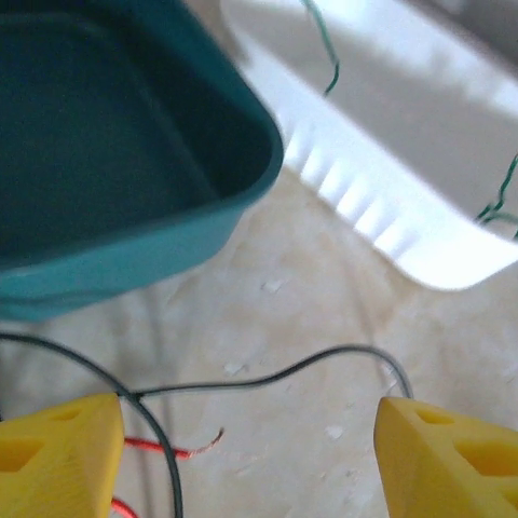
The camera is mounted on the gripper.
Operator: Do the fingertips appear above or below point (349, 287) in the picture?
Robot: below
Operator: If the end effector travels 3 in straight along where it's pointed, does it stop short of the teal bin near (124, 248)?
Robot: no
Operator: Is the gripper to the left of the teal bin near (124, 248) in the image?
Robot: no
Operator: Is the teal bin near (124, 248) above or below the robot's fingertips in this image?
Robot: above
